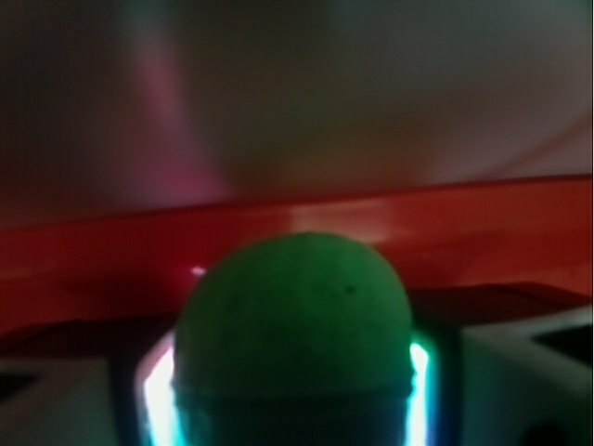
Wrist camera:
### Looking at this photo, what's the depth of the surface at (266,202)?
Depth: 6.6 cm.

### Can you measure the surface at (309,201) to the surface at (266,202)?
About 0.9 cm, straight-line.

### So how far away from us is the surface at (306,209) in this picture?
Around 6.6 cm.

